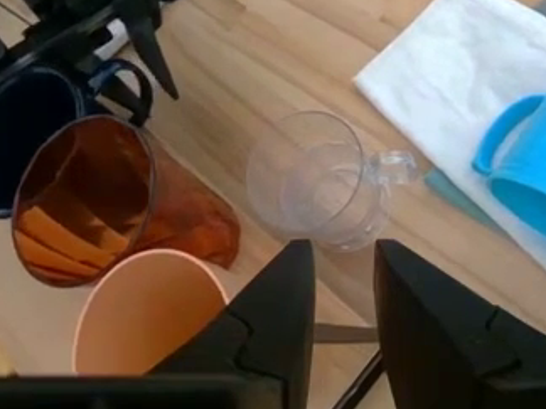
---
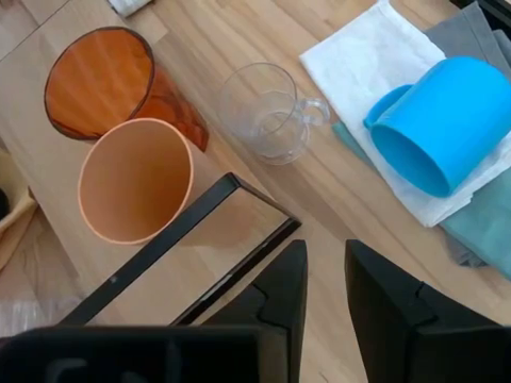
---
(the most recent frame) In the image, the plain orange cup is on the left.
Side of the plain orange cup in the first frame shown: left.
